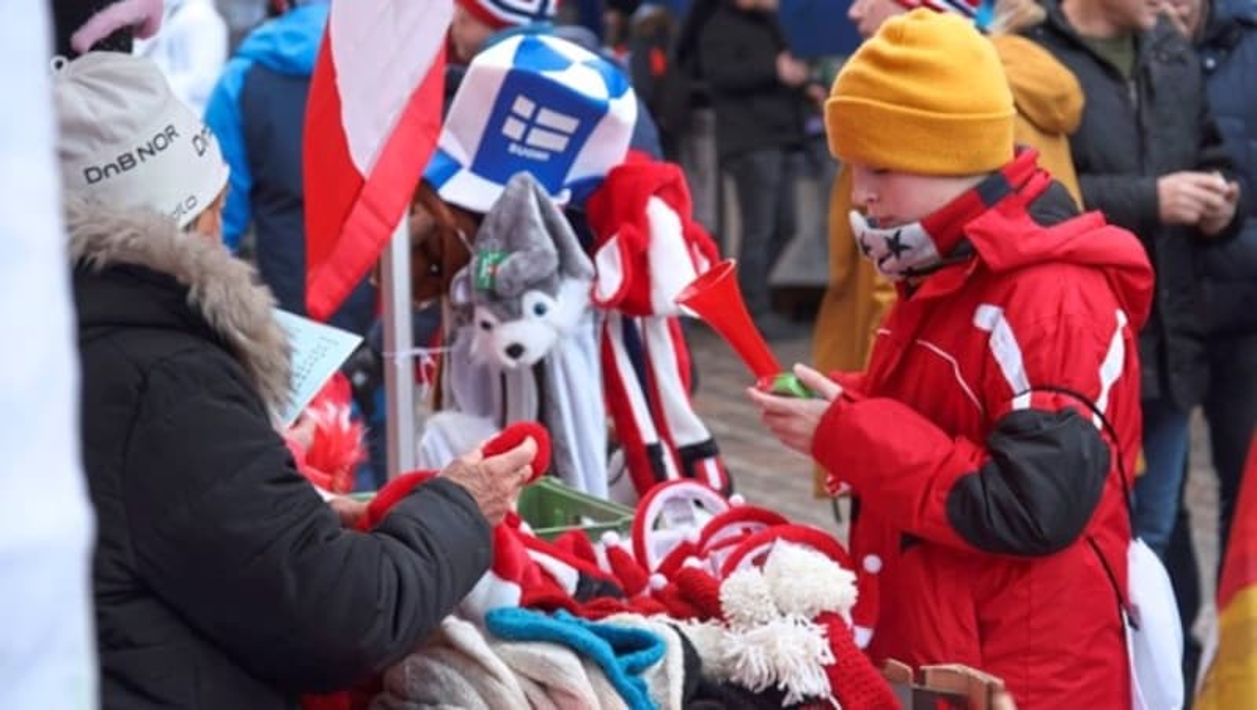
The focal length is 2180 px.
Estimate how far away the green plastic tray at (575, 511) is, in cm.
418.8
